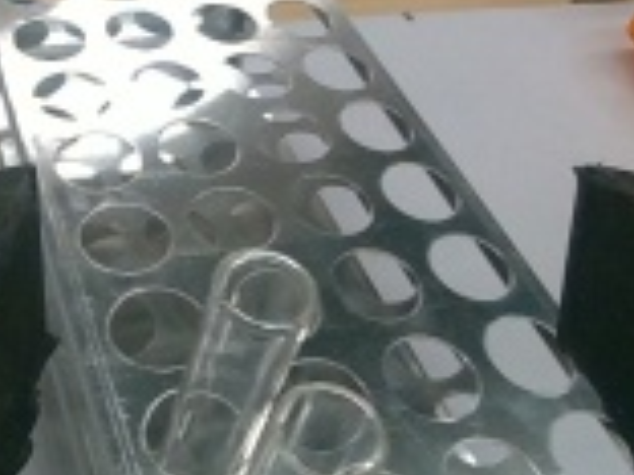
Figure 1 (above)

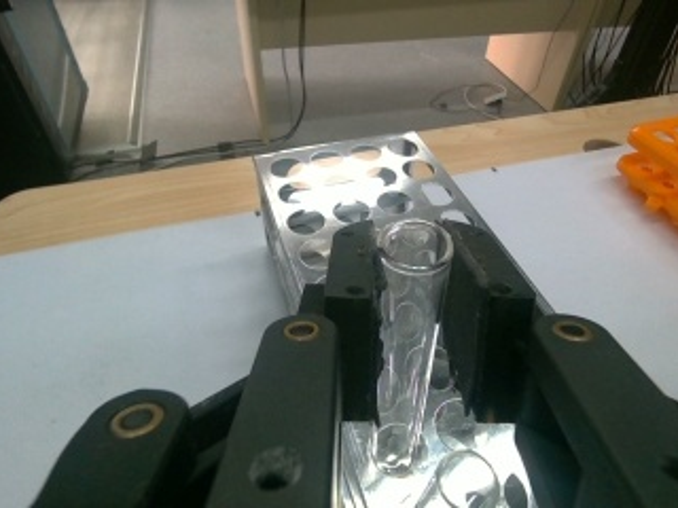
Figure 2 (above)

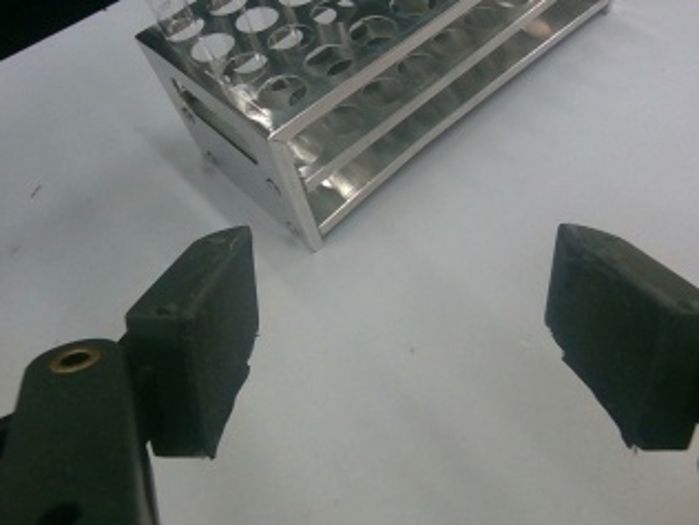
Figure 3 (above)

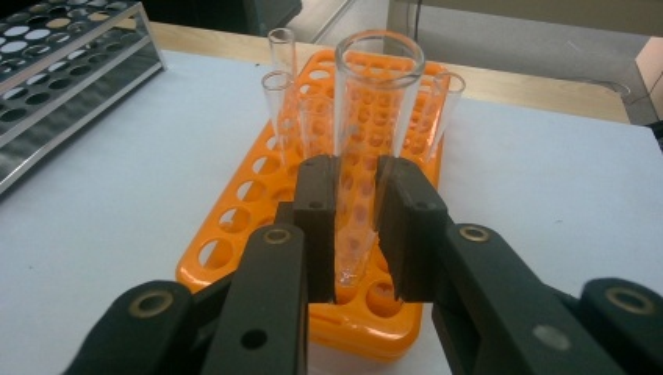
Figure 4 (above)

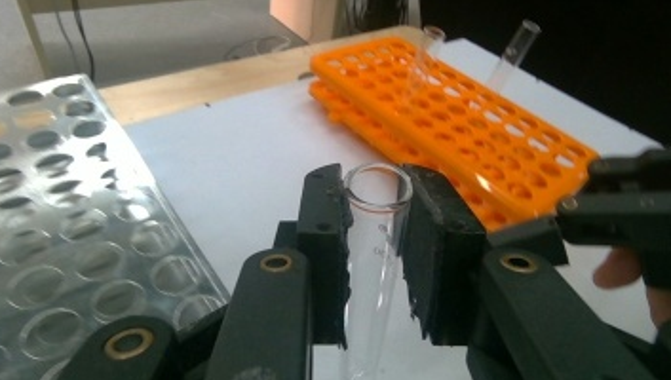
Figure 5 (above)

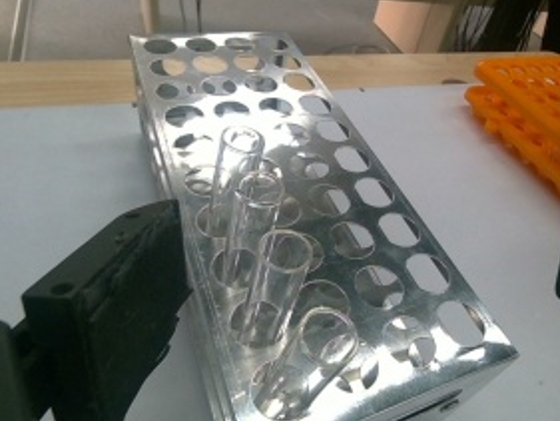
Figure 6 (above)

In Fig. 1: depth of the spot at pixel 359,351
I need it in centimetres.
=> 17.2 centimeters.
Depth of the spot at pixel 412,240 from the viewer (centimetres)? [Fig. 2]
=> 10.8 centimeters.
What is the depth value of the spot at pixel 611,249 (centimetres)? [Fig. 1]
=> 10.1 centimeters.
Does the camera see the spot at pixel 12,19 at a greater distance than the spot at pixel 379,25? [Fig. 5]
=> Yes.
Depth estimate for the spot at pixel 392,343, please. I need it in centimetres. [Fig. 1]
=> 17.5 centimeters.
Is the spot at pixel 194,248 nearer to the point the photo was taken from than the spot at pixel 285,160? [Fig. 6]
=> Yes.
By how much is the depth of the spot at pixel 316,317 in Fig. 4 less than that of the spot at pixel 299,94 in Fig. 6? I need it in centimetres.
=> 8.9 centimeters.
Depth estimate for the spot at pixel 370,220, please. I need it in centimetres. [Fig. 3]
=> 23.3 centimeters.
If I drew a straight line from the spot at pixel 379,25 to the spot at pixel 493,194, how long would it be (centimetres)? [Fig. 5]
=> 132.7 centimeters.
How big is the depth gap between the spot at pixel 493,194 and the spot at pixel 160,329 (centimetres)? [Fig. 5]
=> 22.3 centimeters.
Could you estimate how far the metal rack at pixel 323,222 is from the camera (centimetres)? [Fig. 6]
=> 17.9 centimeters.
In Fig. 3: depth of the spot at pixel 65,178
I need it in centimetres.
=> 28.3 centimeters.
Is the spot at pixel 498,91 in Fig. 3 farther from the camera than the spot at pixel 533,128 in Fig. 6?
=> No.
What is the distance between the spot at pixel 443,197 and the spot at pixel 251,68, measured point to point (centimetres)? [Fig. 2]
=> 145.6 centimeters.
